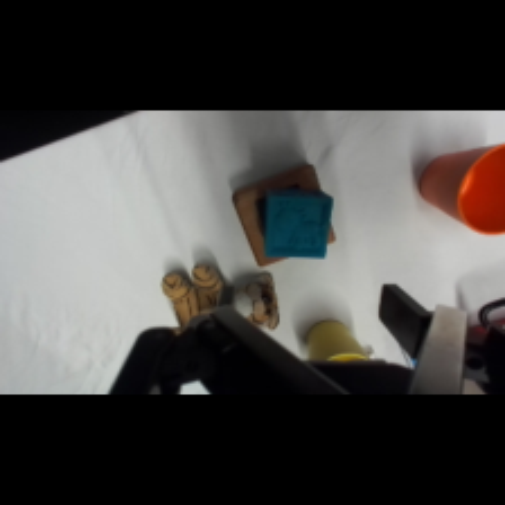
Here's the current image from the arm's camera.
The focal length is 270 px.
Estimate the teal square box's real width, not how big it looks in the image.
0.055 m.
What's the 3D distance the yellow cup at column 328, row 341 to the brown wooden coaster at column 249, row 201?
0.183 m.
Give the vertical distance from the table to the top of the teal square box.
0.078 m.
